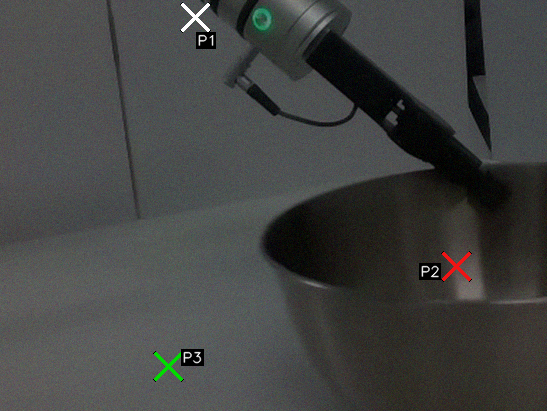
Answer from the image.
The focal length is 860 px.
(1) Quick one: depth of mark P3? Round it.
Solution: Its depth is about 0.53 meters.
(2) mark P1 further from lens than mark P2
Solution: yes
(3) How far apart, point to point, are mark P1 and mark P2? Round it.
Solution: Around 0.47 meters, point to point.
